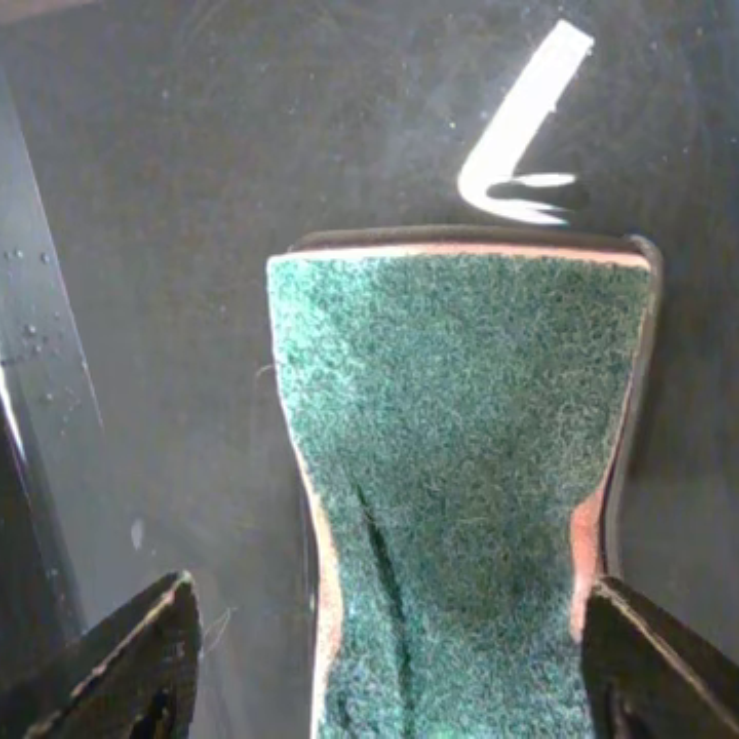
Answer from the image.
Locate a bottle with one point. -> There isn't a bottle in this view.
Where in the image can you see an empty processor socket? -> I don't see an empty processor socket.
